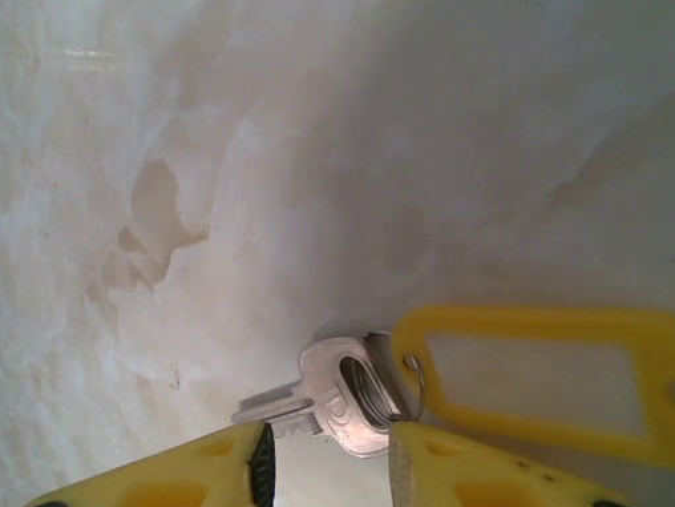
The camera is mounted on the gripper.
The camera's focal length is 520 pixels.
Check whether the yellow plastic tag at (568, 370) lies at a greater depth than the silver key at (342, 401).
no

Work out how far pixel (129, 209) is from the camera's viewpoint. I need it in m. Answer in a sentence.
The z-distance from the camera to pixel (129, 209) is 0.146 m.

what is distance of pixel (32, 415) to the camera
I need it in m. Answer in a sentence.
Seen from the camera, pixel (32, 415) lies at a depth of 0.257 m.

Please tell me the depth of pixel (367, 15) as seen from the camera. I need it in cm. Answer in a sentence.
In this image, the depth of pixel (367, 15) is roughly 8.2 cm.

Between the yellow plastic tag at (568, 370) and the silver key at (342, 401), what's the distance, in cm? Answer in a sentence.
The yellow plastic tag at (568, 370) and the silver key at (342, 401) are 4.6 cm apart.

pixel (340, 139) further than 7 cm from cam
yes

